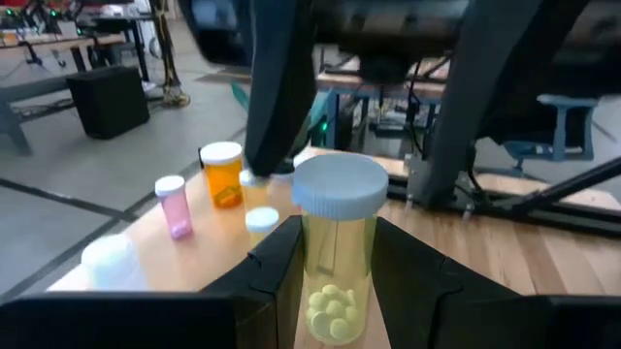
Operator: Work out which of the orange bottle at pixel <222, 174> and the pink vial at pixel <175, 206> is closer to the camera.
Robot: Closer: the pink vial
